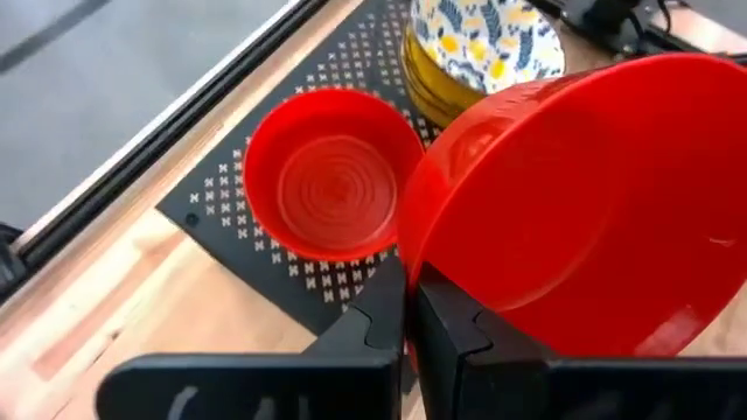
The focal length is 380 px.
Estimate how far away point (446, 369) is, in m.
0.069
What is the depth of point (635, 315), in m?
0.147
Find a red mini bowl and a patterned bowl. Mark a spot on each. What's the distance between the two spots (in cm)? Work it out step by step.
Red mini bowl: at (333, 156), depth ≈ 28.5 cm
Patterned bowl: at (488, 40), depth ≈ 31.7 cm
Offset across the image ≈ 16.4 cm
Depth offset = 31.7 − 28.5 = 3.2 cm
Total distance = √(offset across the image² + depth offset²) = √(16.4² + 3.2²) = 16.7 cm
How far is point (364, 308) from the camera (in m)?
0.073
